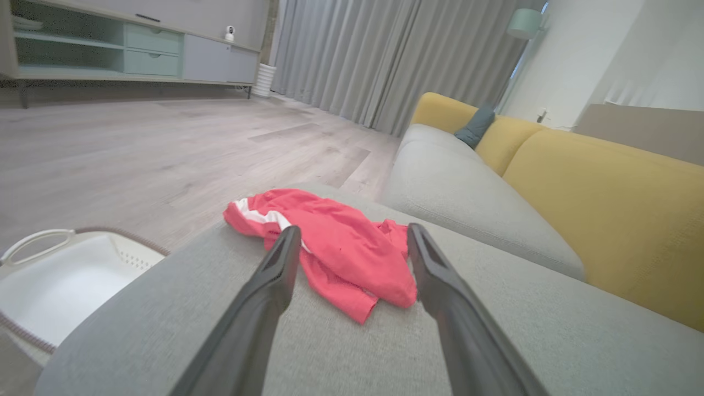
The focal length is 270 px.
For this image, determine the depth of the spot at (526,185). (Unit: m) 1.303 metres.
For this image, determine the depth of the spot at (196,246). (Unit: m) 0.314 metres.
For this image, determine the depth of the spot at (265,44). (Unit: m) 3.174 metres.
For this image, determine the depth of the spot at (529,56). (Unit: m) 2.920 metres.
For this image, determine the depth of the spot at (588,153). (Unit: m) 0.962 metres.
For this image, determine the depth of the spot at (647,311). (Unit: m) 0.483 metres.
